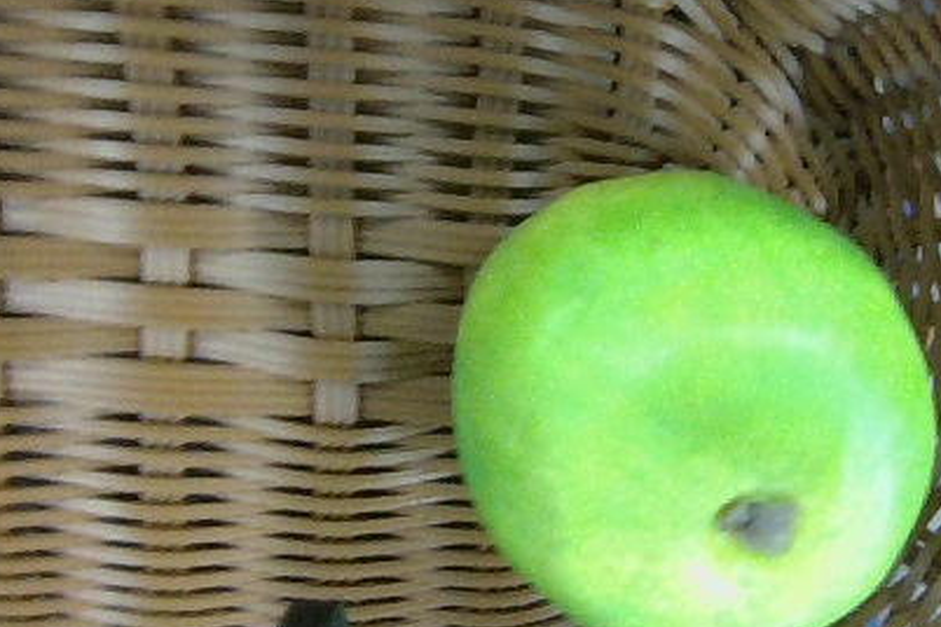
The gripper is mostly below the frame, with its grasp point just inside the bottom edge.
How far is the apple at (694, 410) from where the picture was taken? 164 millimeters
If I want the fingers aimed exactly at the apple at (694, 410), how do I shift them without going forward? 4 millimeters to the right, then 30 millimeters up
